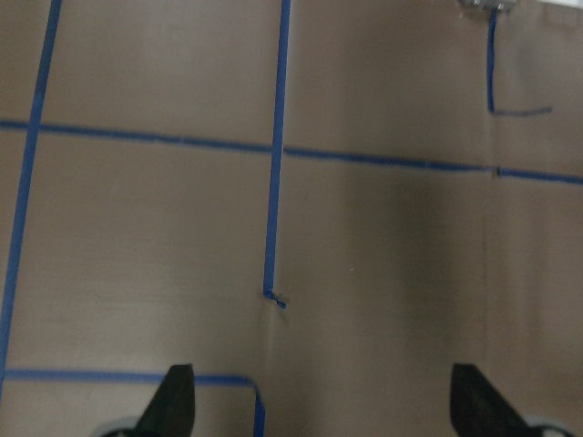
[request] Does the point at <7, 367> appear closer to the camera than the point at <532, 301> in this picture? (yes/no)
[reply] yes
[request] Give me the depth of the point at <301, 102>. Reply in plain English.
[reply] Roughly 45.6 centimetres.
[request] The point at <209, 352> is how far from the camera? Reply in plain English.
[reply] Estimated at 40.8 centimetres.
